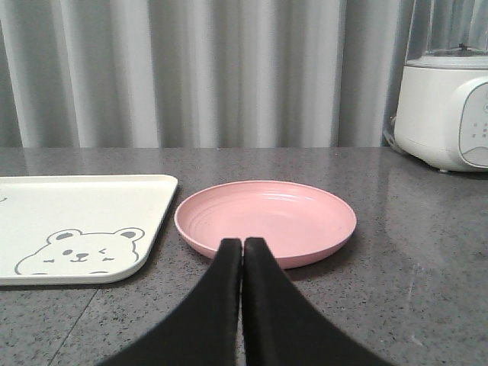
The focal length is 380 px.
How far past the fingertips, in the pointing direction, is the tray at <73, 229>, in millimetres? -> 286 mm
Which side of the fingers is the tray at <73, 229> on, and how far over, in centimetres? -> Left: 19 cm
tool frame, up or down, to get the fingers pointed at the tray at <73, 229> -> Down
